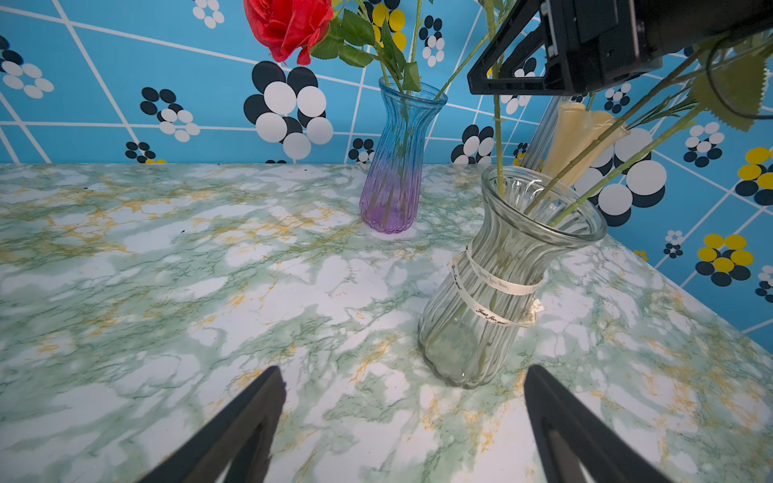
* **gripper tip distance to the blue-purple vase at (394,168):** 36.0cm
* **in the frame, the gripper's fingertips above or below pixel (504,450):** above
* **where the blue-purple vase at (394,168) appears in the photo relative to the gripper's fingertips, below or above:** above
